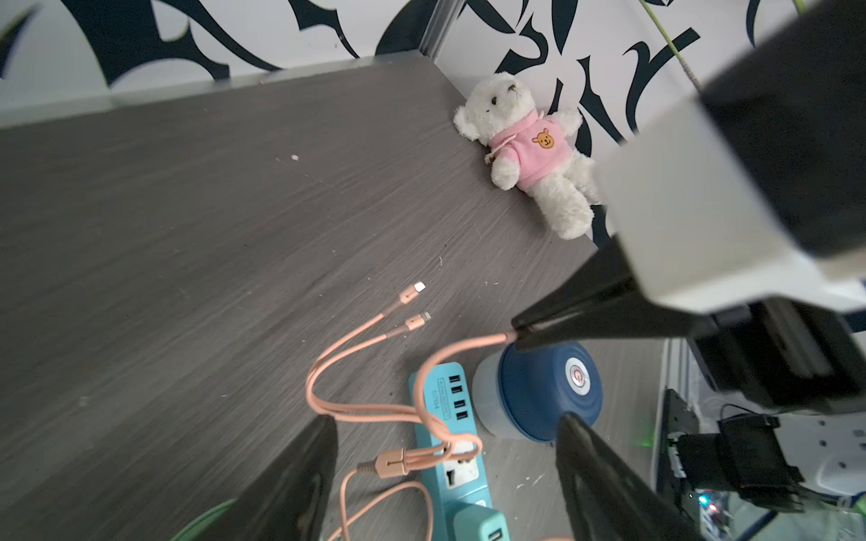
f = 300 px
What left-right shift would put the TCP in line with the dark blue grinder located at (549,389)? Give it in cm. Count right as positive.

8.9

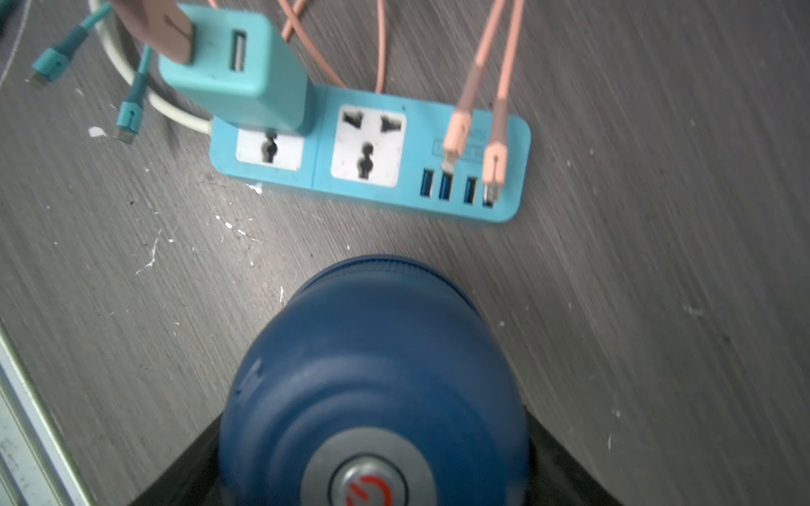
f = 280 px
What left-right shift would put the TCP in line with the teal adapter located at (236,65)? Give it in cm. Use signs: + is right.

-5.3

